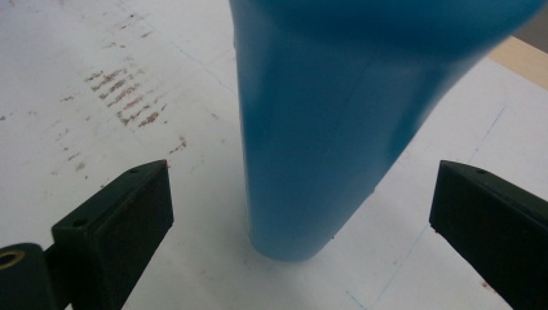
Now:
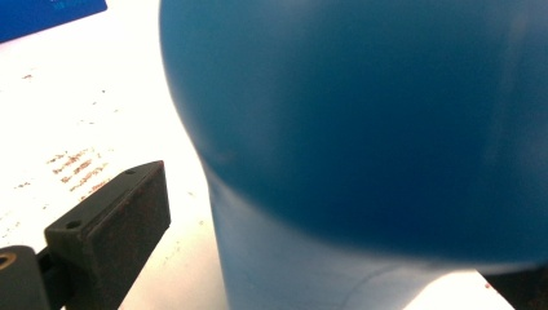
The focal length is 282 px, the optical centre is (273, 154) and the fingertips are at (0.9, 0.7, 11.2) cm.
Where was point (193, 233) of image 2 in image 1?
[215, 150]
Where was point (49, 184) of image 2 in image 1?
[90, 99]
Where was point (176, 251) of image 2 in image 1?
[201, 162]
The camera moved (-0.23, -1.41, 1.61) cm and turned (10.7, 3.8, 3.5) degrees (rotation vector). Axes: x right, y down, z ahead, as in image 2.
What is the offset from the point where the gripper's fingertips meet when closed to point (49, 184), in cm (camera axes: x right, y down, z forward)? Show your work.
Match in image 1: (90, 99)
Lens distortion: small
With the camera's turn undone = (90, 99) rotated by (-10.7, -3.8, -3.5) degrees = (64, 163)
Shift in y = 163 - 184 = -21 px
Pixels from centre = 163 - 154 = 9 px
Depth = (focal length * move down - pixels from centre * move ahead) / shift = (282 * (-1.41) - 9 * 1.61) / (-21) = (-397.62 - 14.49) / (-21) = -412.11 / (-21) = 19.6 cm
Right of the camera = (x - centre x) * depth / focal length = (49 - 273) * 19.6 / 282 = -15.6 cm
Down from the camera = (y - centre y) * depth / focal length = (184 - 154) * 19.6 / 282 = 2.1 cm
From the fingertips = (right, down, depth) - fingertips = (-15.6, 2.1, 19.6) - (0.9, 0.7, 11.2) = (-16.5, 1.4, 8.4) cm
If I closed now, would that point be between the fingertips? no
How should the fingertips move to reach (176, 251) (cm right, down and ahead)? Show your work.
Match in image 1: (201, 162)
Lens distortion: small
With the camera's turn undone = (201, 162) rotated by (-10.7, -3.8, -3.5) degrees = (181, 222)
Shift in y = 222 - 251 = -29 px
Pixels from centre = 222 - 154 = 68 px
Depth = (focal length * move down - pixels from centre * move ahead) / shift = (282 * (-1.41) - 68 * 1.61) / (-29) = (-397.62 - 109.48) / (-29) = -507.1 / (-29) = 17.5 cm
Right of the camera = (x - centre x) * depth / focal length = (176 - 273) * 17.5 / 282 = -6.0 cm
Down from the camera = (y - centre y) * depth / focal length = (251 - 154) * 17.5 / 282 = 6.0 cm
From the fingertips = (right, down, depth) - fingertips = (-6.0, 6.0, 17.5) - (0.9, 0.7, 11.2) = (-6.9, 5.3, 6.3) cm
If I closed now, would that point be between the fingertips? no
